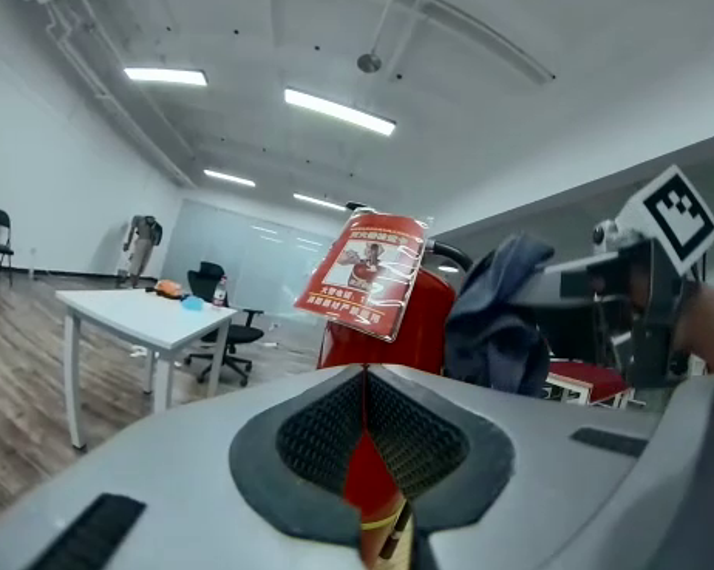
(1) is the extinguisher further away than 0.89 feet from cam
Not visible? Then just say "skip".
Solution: no
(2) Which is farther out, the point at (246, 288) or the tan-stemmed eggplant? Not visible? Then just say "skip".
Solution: skip
